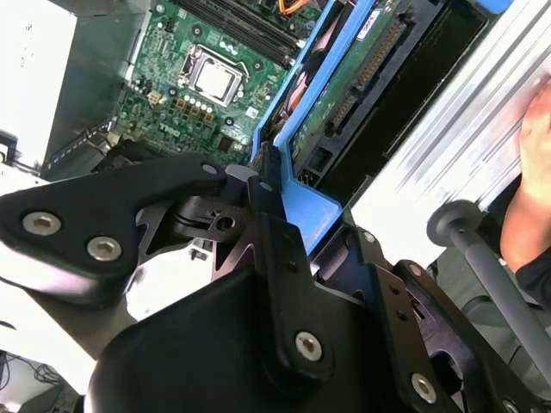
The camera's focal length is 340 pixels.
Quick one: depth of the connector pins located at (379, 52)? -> 12.0 cm
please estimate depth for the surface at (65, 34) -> 24.7 cm
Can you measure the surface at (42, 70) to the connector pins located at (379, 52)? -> 26.1 cm
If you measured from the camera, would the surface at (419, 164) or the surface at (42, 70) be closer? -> the surface at (42, 70)
